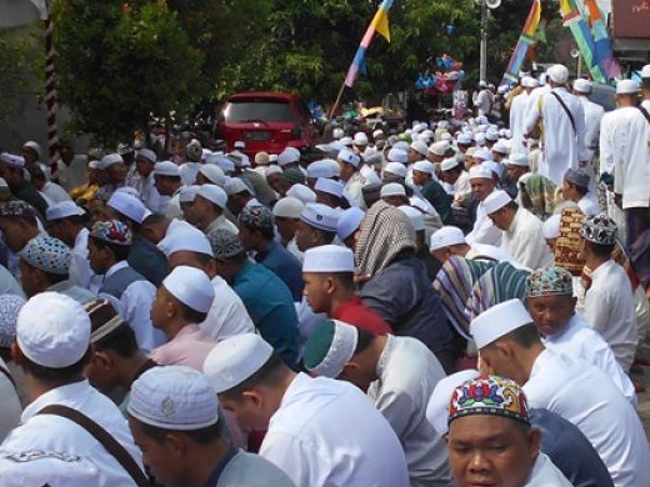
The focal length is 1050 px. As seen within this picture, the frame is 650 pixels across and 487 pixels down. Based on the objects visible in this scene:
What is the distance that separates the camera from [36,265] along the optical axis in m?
5.94

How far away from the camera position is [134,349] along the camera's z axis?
4623 millimetres

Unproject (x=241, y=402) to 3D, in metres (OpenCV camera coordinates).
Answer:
(-0.30, 0.58, 3.94)

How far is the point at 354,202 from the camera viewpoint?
10411 millimetres

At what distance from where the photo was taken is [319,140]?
69.8 feet

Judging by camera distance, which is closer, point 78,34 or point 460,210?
point 460,210

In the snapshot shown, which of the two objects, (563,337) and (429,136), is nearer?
(563,337)

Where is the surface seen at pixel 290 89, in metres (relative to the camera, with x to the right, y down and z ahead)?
(-0.78, -3.55, 24.21)

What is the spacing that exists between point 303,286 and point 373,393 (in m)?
2.96

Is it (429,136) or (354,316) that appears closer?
(354,316)

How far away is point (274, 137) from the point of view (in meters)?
18.3

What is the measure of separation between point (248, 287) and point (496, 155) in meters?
7.68

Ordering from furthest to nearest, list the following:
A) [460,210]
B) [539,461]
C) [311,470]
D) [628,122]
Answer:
[460,210], [628,122], [311,470], [539,461]

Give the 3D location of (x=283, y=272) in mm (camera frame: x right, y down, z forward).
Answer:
(-283, 199, 7311)

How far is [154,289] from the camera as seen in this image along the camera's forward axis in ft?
20.4

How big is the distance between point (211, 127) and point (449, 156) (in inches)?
347

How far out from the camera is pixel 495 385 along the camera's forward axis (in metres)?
3.03

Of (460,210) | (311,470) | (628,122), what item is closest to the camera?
(311,470)

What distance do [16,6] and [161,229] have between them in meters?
2.52

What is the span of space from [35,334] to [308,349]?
1.15 m

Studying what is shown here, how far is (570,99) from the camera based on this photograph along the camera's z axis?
10.8m

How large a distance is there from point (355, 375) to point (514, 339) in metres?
0.68

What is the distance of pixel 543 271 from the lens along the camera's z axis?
507 centimetres
